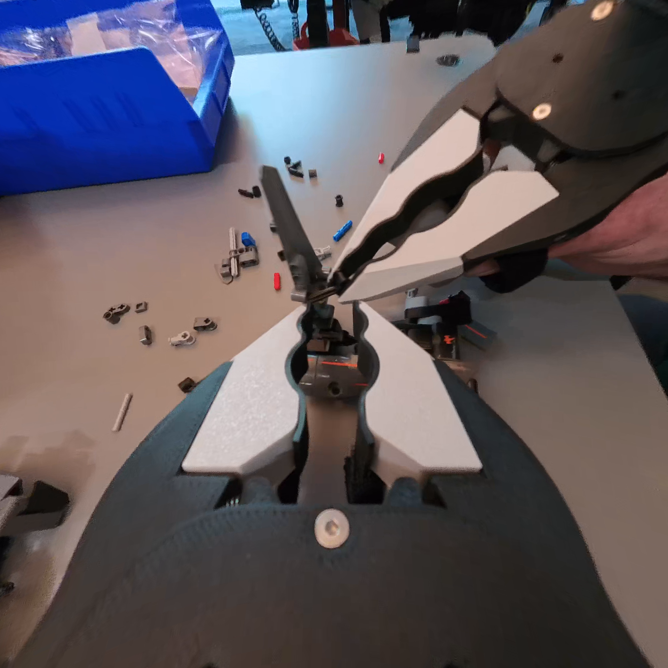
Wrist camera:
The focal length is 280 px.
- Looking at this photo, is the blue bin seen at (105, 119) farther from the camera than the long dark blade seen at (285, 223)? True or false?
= True.
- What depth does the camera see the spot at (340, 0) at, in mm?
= 1707
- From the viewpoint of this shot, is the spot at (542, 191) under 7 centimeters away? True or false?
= False.
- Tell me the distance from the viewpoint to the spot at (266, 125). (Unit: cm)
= 34.2
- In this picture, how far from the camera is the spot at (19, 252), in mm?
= 268
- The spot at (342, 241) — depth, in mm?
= 242
